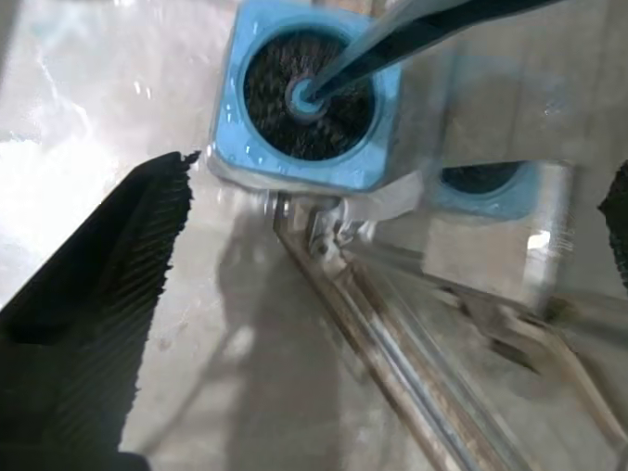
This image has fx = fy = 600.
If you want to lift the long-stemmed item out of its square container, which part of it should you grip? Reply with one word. Handle
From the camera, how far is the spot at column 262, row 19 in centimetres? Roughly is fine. 32 cm
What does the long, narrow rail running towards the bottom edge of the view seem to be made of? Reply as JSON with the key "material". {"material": "metal"}
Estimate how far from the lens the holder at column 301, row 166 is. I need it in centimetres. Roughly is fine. 33 cm
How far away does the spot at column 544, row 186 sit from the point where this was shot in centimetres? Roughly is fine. 21 cm
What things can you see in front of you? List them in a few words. Blue square container, long-handled brush, bracket with rail, shiny pale surface, black gripper fingers
